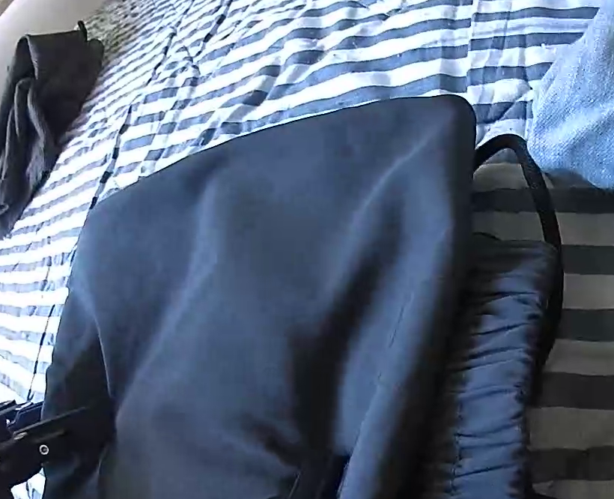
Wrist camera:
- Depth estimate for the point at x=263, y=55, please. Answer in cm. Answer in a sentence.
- As far as I can tell, the point at x=263, y=55 is 28.4 centimeters from the camera.
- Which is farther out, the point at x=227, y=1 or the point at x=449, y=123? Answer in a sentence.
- Seen from the camera, of the point at x=227, y=1 and the point at x=449, y=123 the further one is the point at x=227, y=1.
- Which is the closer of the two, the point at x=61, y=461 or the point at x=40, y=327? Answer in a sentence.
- Comparing the point at x=61, y=461 and the point at x=40, y=327, the smaller distance from the camera belongs to the point at x=61, y=461.
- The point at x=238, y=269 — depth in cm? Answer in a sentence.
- Measured from the camera, the point at x=238, y=269 is 15.3 centimeters away.
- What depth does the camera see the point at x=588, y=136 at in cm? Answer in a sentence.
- The distance between the lens and the point at x=588, y=136 is 10.0 centimeters.
